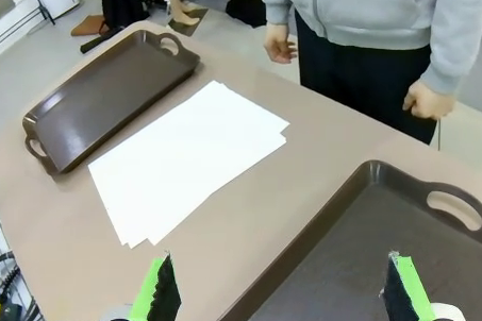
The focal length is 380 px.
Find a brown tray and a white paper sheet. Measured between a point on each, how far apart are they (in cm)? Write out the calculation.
Brown tray: at (136, 71), depth ≈ 83.5 cm
White paper sheet: at (155, 178), depth ≈ 62.5 cm
Difference across the image ≈ 26.1 cm
Depth difference = 83.5 - 62.5 = 21.0 cm
Total distance = sqrt(difference across the image^2 + depth difference^2) = sqrt(26.1^2 + 21.0^2) = 33.5 cm
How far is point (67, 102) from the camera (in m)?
0.817
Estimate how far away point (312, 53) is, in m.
0.859
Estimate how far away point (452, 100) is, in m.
0.699
